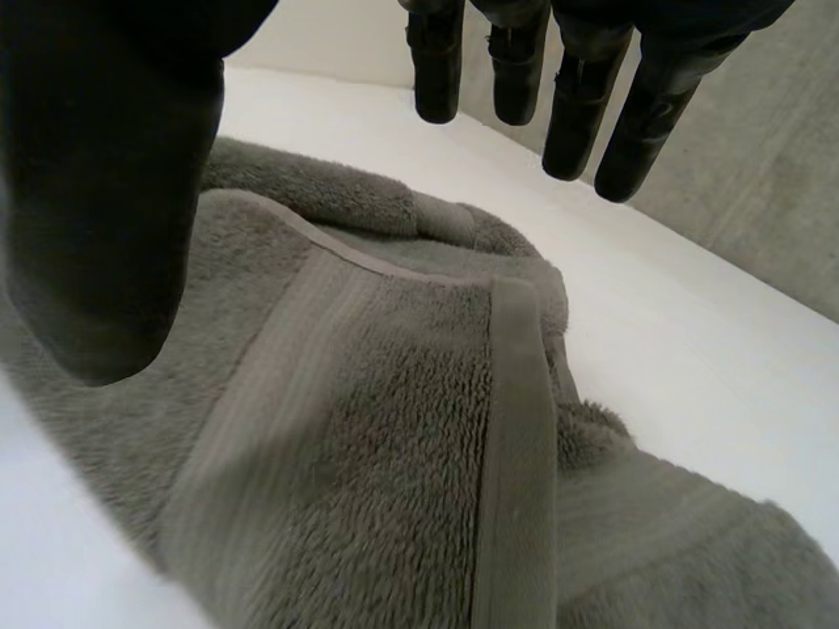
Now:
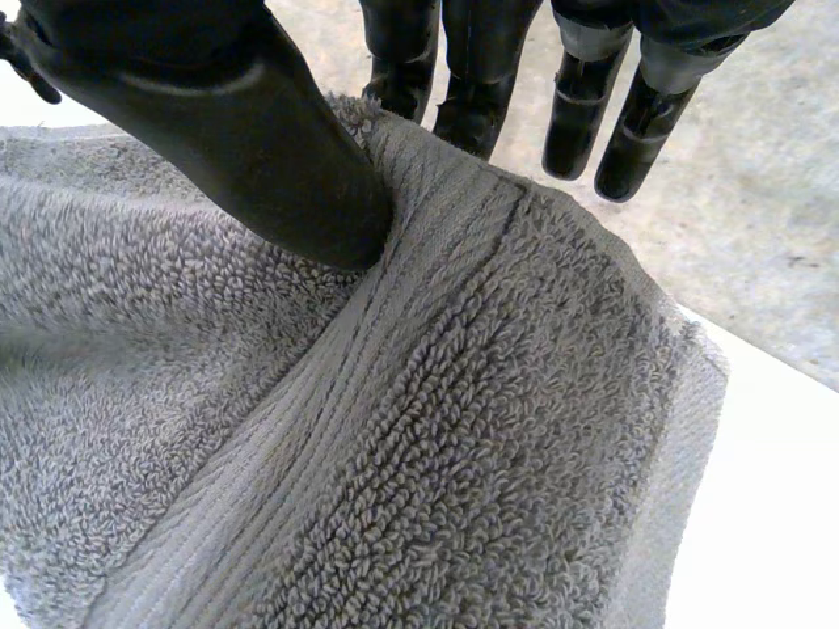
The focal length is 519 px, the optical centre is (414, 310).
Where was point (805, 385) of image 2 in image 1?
out of view
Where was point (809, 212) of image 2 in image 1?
out of view
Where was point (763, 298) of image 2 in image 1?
out of view
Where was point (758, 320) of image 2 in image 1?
out of view
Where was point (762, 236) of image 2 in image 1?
out of view
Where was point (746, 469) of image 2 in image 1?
out of view
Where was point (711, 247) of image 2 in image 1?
out of view
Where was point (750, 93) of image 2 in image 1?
out of view
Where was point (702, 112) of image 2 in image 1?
out of view
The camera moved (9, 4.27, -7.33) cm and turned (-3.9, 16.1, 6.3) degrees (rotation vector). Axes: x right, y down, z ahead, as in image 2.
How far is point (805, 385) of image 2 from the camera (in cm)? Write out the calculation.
Match in image 1: out of view, so can't triangulate
Depth ≈ 55.7 cm
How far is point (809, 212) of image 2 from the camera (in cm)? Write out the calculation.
Match in image 1: out of view, so can't triangulate
Depth ≈ 54.7 cm
